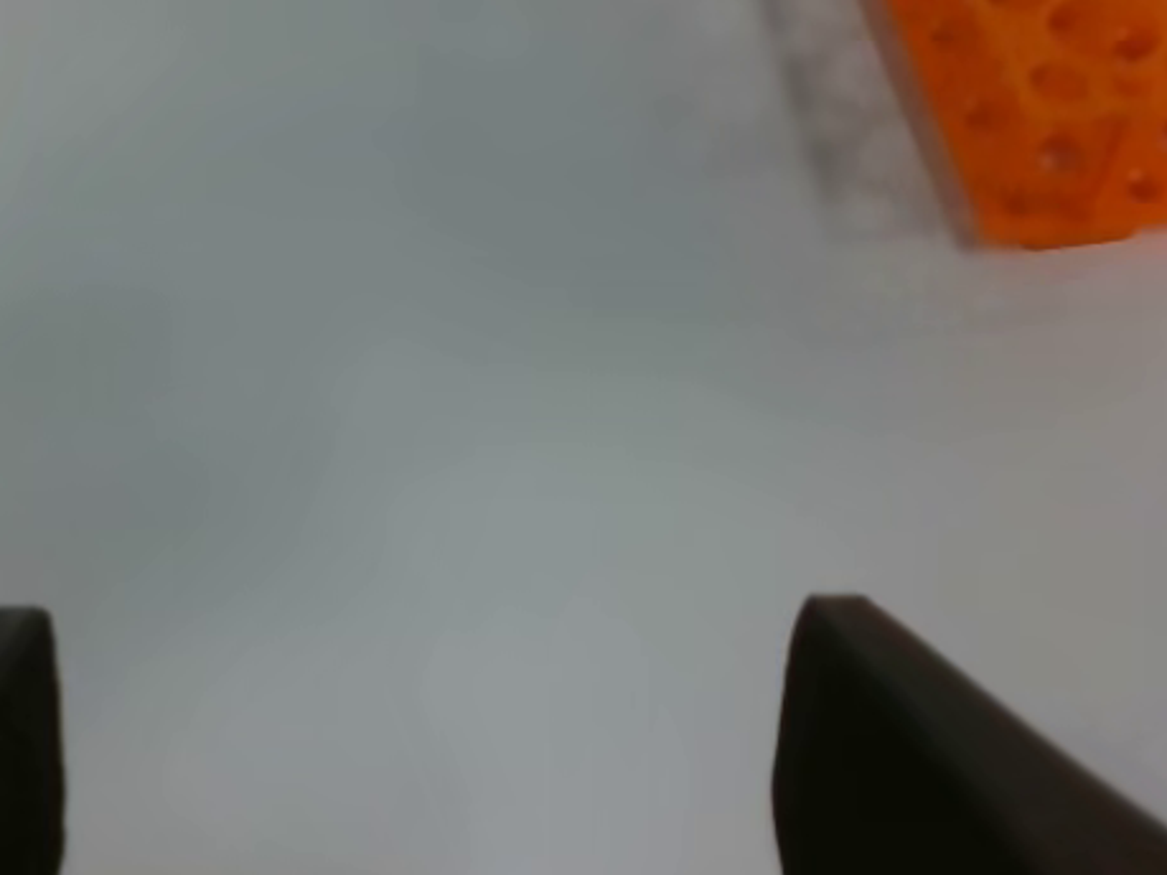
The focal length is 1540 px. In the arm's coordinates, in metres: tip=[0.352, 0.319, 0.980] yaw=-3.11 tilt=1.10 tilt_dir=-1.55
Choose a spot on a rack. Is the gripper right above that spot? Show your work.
Rack: at (1043, 21)
Spot straight below the gripper: below the image
Error right in the image ≈ 0.146 m
Error up in the image ≈ 0.216 m
Image right, in the arm's axes = (cos(yaw), sin(yaw)) = (cos(-3.11), sin(-3.11)) = (-1.000, -0.032)
Image up, in the arm's axes = (-sin(yaw), cos(yaw)) = (0.032, -1.000)
Move = error right × image right + error up × image up = 0.146 × (-1.000, -0.032) + 0.216 × (0.032, -1.000) = (-0.139, -0.221) m
Goal = tip + move = (0.352, 0.319) + (-0.139, -0.221) = (0.213, 0.098) m
Length of the move = √((-0.139)² + (-0.221)²) = 0.261 m
Lined up (within 0.02 m)? 0.261 ≥ 0.02, so no
